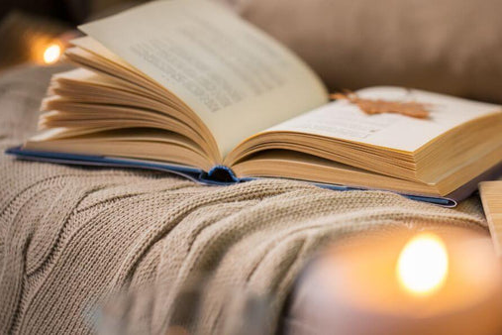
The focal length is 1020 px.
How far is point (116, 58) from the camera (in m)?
0.591
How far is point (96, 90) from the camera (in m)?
0.600
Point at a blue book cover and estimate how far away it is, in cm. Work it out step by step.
Position in the image: (224, 174)
Edge pixels: (6, 151), (497, 174)
Apparent span = √((497 - 6)² + (174 - 151)²) = 492 px
Physical span ≈ 28.0 cm
Distance = focal length × physical span / apparent span = 1020 × 28.0 / 492 = 58.0 cm
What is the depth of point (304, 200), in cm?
51.0
